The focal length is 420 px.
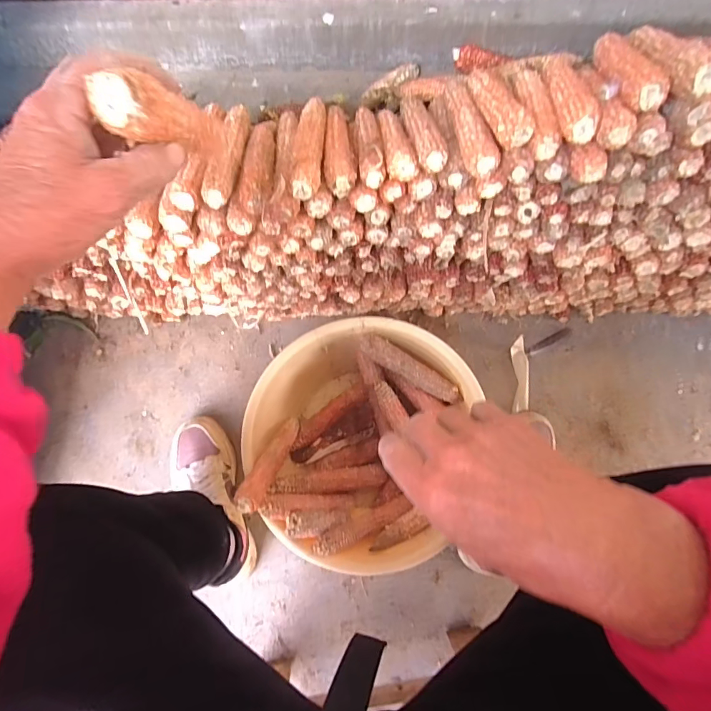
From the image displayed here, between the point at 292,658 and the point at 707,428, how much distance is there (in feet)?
2.456

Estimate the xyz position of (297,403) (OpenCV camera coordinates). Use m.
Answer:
(-0.092, 0.076, 0.661)

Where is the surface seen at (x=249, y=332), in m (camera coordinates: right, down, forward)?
(-0.181, -0.040, 0.719)

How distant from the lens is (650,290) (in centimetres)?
61.0

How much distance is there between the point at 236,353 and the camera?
71.3 centimetres

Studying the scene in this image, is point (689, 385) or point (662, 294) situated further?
point (689, 385)

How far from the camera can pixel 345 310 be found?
2.217ft

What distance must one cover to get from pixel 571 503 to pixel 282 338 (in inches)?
22.99

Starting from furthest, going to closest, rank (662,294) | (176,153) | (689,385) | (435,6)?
(689,385) → (662,294) → (435,6) → (176,153)

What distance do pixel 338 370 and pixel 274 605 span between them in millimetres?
377

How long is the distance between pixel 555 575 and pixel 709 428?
2.274ft

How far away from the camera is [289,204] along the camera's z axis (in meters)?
0.426

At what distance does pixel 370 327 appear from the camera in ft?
1.961

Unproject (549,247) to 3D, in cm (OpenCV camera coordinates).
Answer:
(23.4, -13.1, 50.5)

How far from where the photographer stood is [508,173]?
1.345 ft

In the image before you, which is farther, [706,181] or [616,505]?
[706,181]

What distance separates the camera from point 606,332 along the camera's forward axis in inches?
28.05

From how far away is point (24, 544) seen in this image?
0.208 meters

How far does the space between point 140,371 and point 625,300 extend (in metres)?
0.798

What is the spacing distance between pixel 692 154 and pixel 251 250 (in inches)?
18.09

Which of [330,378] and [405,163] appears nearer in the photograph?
[405,163]

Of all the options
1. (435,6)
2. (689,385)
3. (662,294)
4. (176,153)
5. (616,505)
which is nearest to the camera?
(616,505)

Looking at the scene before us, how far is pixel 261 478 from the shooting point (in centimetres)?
53.5
